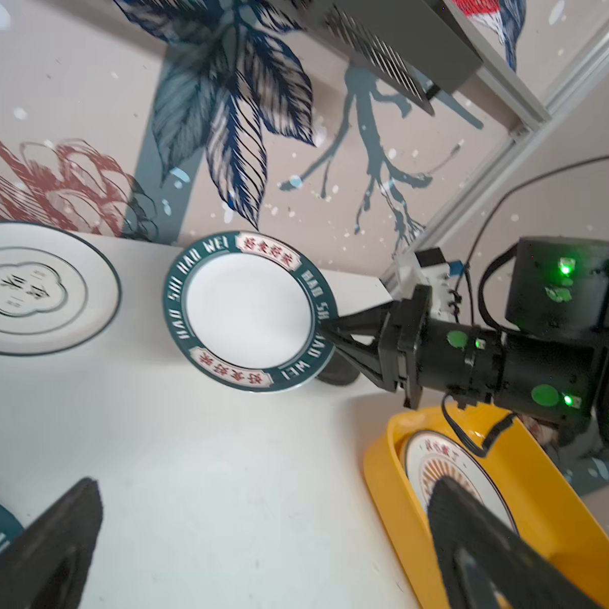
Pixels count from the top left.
Give your best guess for how wide the lettered-rim plate seen at (x=273, y=379) is.
a: 72.3cm
b: 34.2cm
c: 16.1cm
c
In this image, which is closer: the yellow plastic bin seen at (x=554, y=523) or the lettered-rim plate seen at (x=273, y=379)?
a: the yellow plastic bin
b: the lettered-rim plate
b
Compute the norm of the vector from the yellow plastic bin seen at (x=554, y=523) to the lettered-rim plate seen at (x=273, y=379).
a: 53.7cm
b: 27.9cm
c: 103.4cm
d: 199.0cm
a
